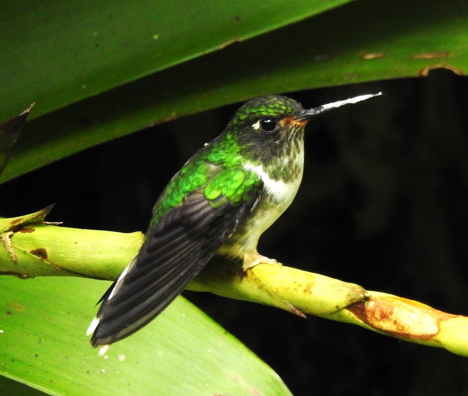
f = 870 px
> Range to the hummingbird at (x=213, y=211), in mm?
Roughly 183 mm from the viewpoint.
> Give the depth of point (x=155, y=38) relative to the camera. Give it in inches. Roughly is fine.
Roughly 8 in from the viewpoint.
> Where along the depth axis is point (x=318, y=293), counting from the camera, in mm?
Around 145 mm.
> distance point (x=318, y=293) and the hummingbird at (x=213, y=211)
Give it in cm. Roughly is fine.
Estimated: 4 cm.
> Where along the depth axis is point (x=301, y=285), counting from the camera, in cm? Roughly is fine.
15 cm or so.
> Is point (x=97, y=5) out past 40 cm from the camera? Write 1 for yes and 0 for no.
0
